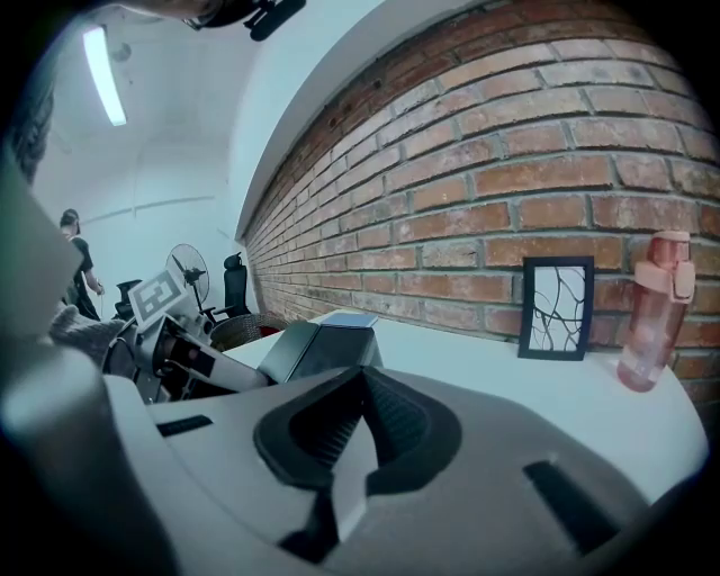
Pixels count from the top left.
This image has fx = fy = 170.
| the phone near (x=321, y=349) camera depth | 6.9 in |
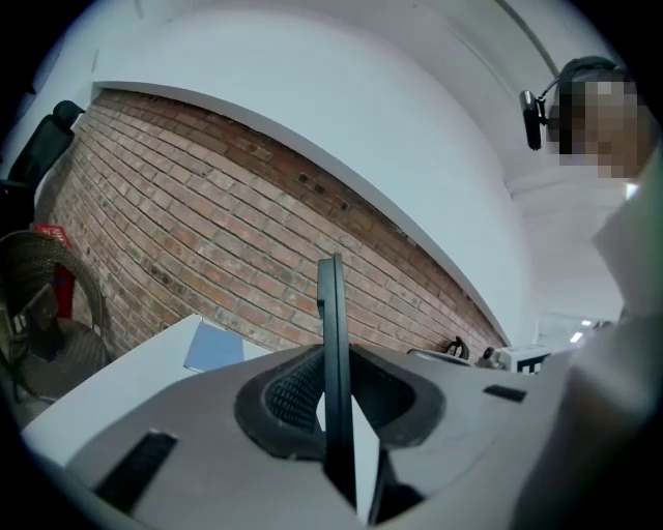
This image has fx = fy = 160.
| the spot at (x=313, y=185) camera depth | 22.1 in |
